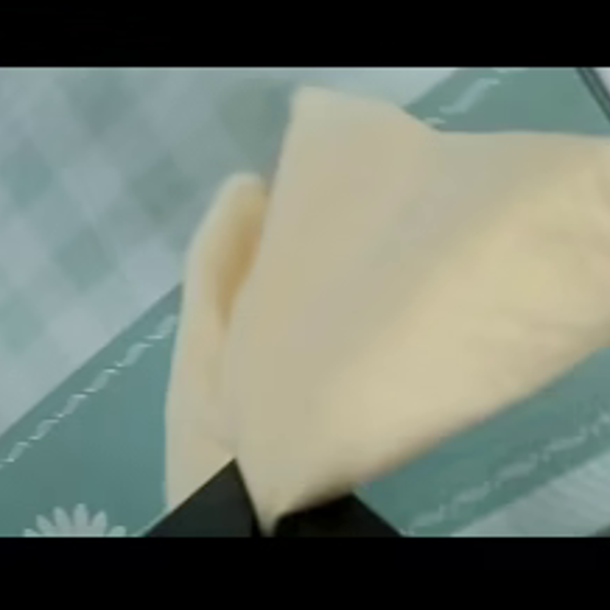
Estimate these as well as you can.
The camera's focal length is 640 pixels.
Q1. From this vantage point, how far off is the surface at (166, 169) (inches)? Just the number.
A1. 18.6

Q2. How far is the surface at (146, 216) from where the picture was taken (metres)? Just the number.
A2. 0.481

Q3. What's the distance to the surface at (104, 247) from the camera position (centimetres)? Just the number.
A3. 49.2

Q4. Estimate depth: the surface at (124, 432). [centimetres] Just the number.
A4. 50.5

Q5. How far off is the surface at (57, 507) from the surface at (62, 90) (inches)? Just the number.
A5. 13.3

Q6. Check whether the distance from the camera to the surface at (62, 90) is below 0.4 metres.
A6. No

